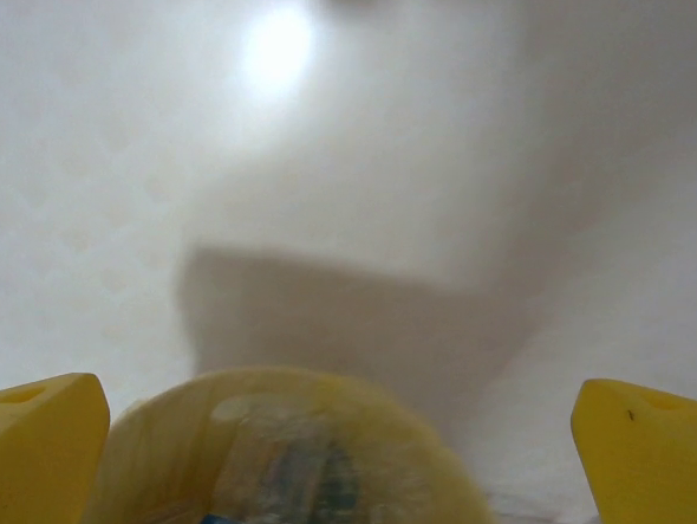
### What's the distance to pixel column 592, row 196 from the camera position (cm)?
35.3 cm

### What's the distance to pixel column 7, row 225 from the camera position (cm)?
37.0 cm

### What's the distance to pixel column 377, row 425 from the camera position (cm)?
34.0 cm

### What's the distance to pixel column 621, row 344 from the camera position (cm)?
45.0 cm

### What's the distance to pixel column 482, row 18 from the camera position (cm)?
28.2 cm

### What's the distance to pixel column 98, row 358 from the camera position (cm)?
46.0 cm

